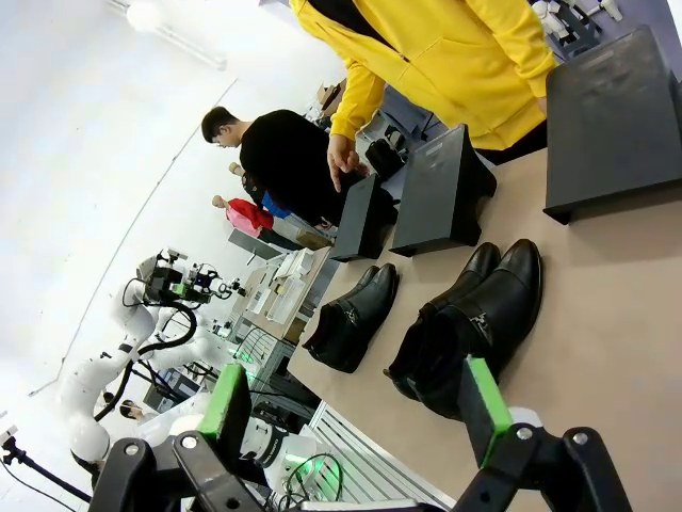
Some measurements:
Tell which is farther away: the spot at pixel (53, 140) or the spot at pixel (245, 89).
Answer:
The spot at pixel (245, 89)
Please tell me the depth of the spot at pixel (67, 99) as seen from the camera.
Answer:
374.5 cm
Tell me the distance between the camera and the spot at pixel (640, 442).
Answer:
25.2 cm
What distance is the spot at pixel (440, 289) from the camera at?
Answer:
71.1 cm
Which lies at the greater depth: the spot at pixel (101, 493) or the spot at pixel (465, 159)?
Answer:
The spot at pixel (465, 159)
